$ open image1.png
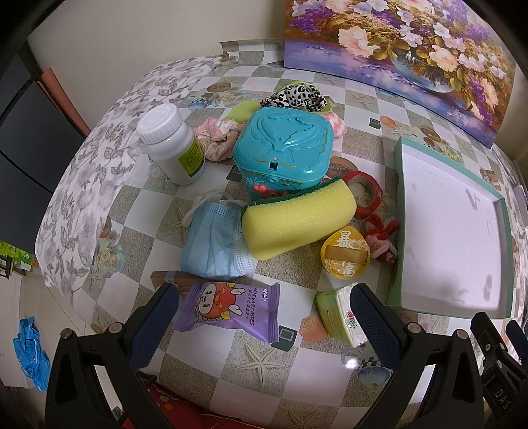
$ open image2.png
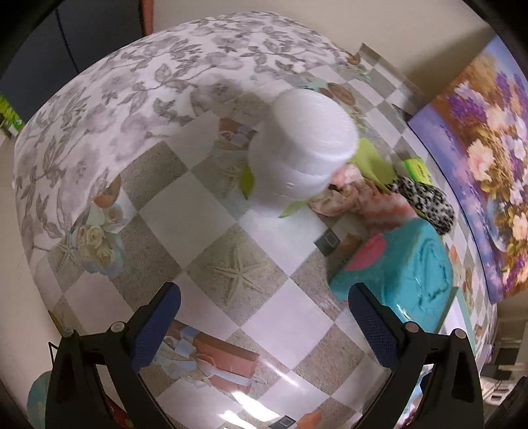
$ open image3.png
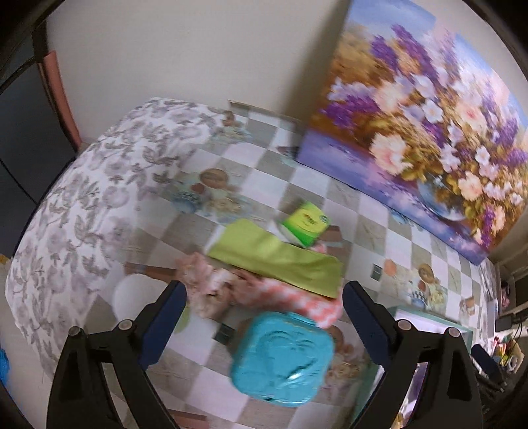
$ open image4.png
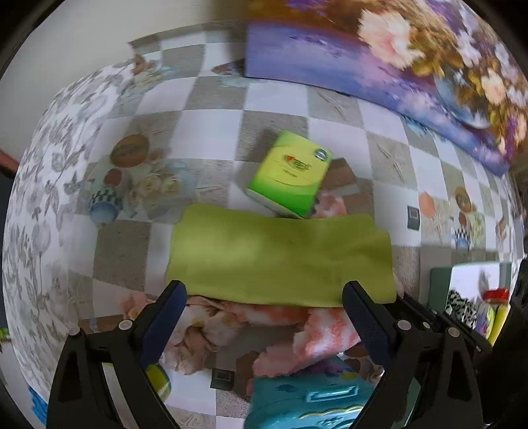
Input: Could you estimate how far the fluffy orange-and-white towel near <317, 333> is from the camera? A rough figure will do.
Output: approximately 0.11 meters
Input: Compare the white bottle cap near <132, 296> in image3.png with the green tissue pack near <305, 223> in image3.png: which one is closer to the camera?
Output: the white bottle cap
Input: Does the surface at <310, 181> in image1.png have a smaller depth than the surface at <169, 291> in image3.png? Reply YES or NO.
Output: NO
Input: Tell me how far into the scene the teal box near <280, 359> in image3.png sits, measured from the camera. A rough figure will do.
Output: approximately 0.14 meters
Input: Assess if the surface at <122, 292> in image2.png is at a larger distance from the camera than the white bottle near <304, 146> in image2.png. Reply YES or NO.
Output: YES
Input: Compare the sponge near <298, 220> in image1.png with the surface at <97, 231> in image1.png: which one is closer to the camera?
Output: the sponge near <298, 220> in image1.png
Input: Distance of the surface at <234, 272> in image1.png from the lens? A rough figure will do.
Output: approximately 0.19 meters
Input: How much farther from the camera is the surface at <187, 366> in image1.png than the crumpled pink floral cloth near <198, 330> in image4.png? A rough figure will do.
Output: 0.05 meters
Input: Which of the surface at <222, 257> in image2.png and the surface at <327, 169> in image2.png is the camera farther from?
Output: the surface at <222, 257> in image2.png
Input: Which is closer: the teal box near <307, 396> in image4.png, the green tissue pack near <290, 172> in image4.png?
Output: the teal box
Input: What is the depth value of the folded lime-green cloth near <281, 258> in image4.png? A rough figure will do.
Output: approximately 0.14 meters
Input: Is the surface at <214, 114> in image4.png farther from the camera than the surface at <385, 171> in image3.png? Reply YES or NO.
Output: NO
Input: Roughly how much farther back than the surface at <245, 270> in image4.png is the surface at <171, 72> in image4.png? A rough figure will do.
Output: approximately 0.05 meters
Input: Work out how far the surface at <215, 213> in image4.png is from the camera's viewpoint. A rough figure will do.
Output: approximately 0.15 meters
